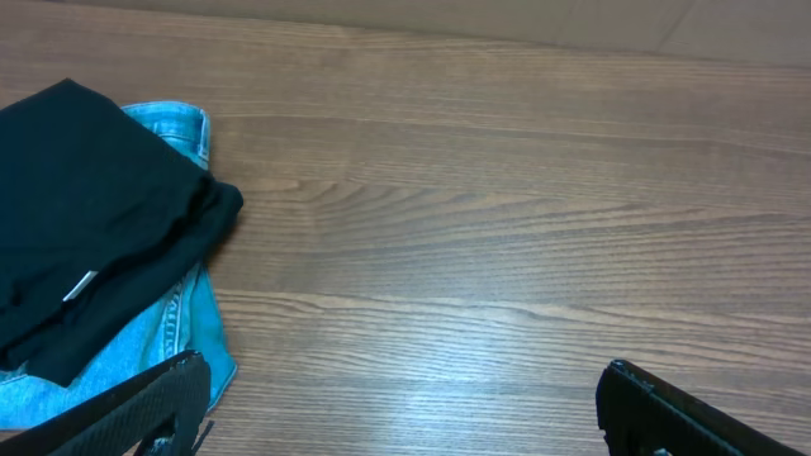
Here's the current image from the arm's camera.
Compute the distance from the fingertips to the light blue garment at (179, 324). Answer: ~11.5 in
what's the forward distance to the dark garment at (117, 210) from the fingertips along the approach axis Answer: ~8.8 in
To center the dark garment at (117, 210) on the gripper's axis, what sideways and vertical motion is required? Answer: left 9.0 in and down 2.2 in
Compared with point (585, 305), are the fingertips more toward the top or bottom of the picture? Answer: bottom
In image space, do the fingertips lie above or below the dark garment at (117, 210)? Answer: below
